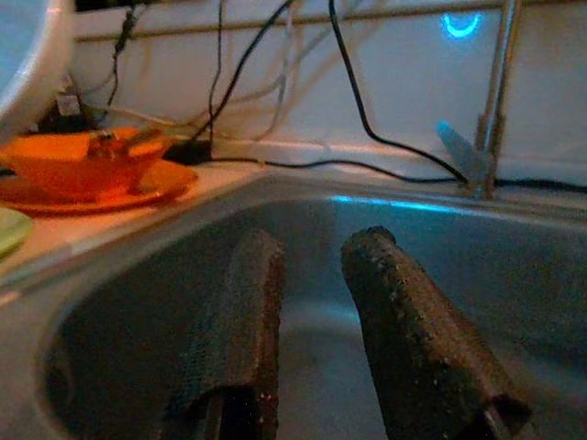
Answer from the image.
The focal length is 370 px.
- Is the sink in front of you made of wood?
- No, the sink looks like it is made of metal.
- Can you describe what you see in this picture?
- My two dark, rough-textured gripper fingers are held over a metal sink, with dishes on the counter to the left and cables running along the wall behind.
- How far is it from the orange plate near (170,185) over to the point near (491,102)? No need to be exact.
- 36 cm
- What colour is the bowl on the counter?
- The bowl is orange.
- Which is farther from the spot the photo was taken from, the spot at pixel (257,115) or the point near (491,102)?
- The spot at pixel (257,115)
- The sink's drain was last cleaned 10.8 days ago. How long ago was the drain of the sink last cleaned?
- 10.8 days ago.
